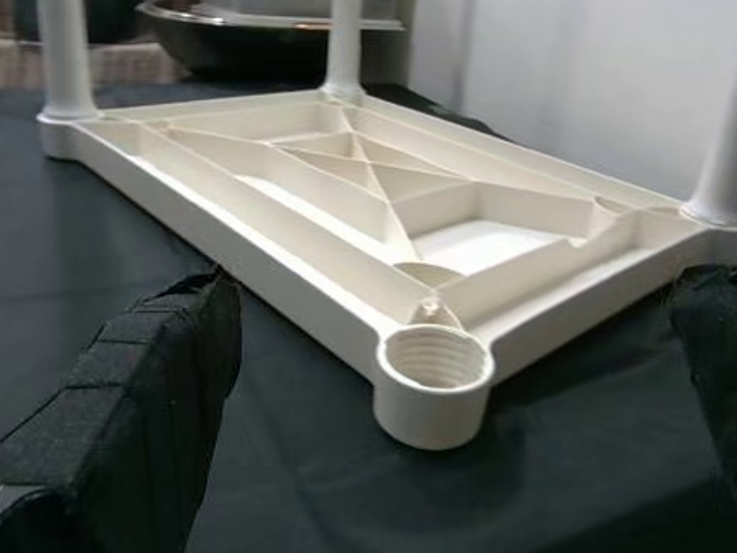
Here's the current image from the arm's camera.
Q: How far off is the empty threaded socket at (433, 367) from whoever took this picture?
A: 12.0 in
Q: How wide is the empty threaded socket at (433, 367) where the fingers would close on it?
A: 2.0 in
